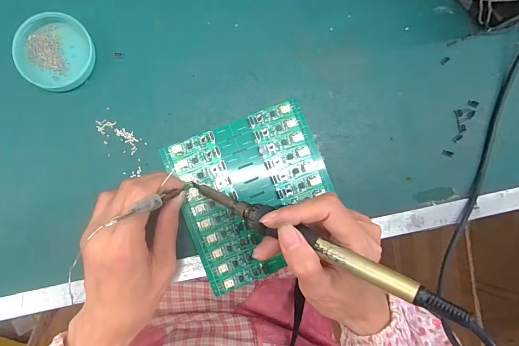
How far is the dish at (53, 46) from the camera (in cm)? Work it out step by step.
Opposite edges: (11, 52), (95, 52)
Real size: about 7.3 cm
Size in pixels = 95 - 11 = 84 px
Focal length: about 330 px
Distance = focal length * real size / size in pixels = 330 * 7.3 / 84 = 28.7 cm
